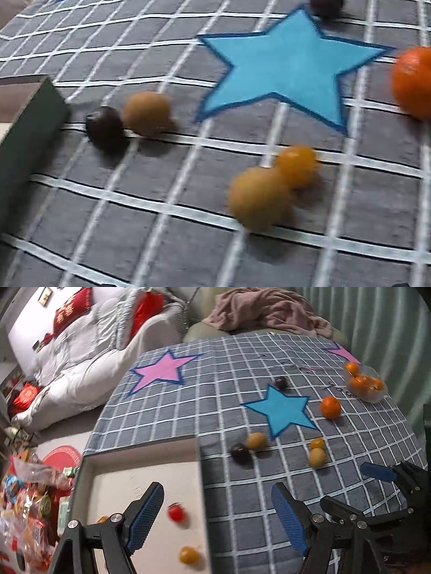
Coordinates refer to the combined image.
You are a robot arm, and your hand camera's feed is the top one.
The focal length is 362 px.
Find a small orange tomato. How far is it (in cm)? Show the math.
Pixel: (297, 165)
Endpoints: (289, 147), (305, 189)
Apparent size = sqrt((305 - 289)**2 + (189 - 147)**2) = 45 px
Physical size ~ 2.0 cm
Depth = focal length * physical size / apparent size = 362 * 2.0 / 45 = 16.1 cm
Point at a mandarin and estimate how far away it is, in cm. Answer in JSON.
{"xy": [427, 79], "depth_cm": 15.5}
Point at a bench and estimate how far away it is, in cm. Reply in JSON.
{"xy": [321, 260], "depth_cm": 14.6}
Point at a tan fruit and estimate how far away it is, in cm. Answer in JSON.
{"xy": [258, 198], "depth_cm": 14.5}
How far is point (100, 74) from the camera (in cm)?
24.4
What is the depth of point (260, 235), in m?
0.157
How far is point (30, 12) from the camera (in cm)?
36.2
